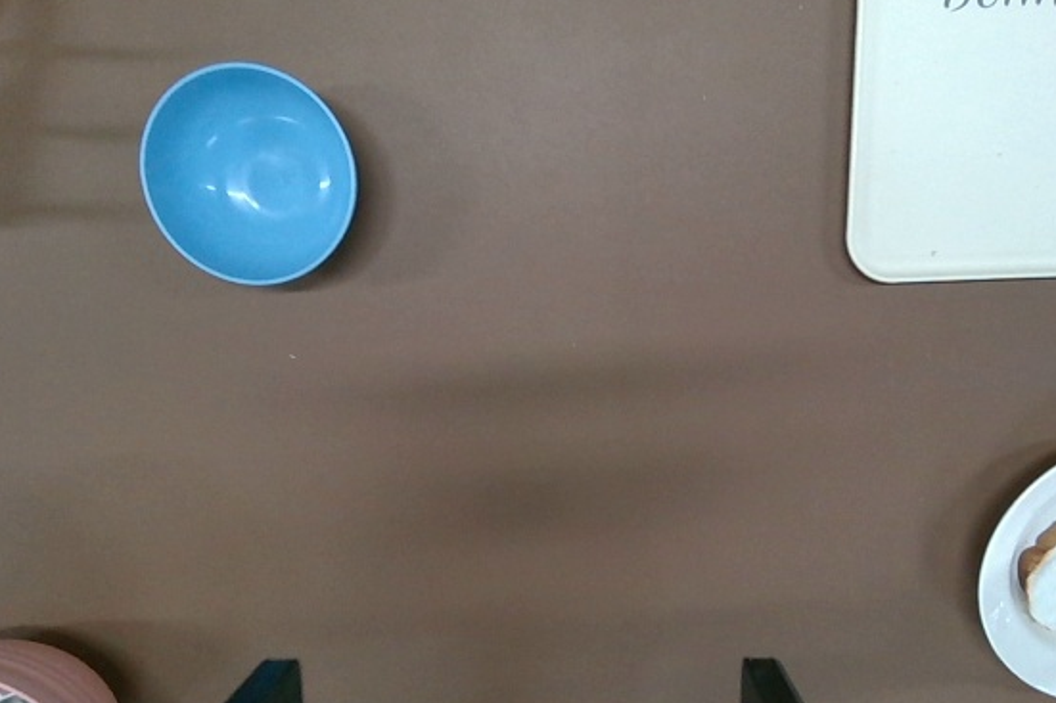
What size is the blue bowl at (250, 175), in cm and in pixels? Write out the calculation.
Physical size ≈ 13.7 cm
Edges: (174, 247), (322, 99)
Size in pixels = √((322 − 174)² + (247 − 99)²) = 209 px
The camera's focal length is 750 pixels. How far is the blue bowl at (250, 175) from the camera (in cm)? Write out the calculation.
Distance from the camera = focal length × physical size / size in pixels = 750 × 13.7 / 209 = 49.2 cm
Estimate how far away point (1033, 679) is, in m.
0.581
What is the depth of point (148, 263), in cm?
52.4
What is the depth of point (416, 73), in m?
0.496
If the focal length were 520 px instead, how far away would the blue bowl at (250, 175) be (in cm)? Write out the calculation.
Distance from the camera = focal length × physical size / size in pixels = 520 × 13.7 / 209 = 34.1 cm
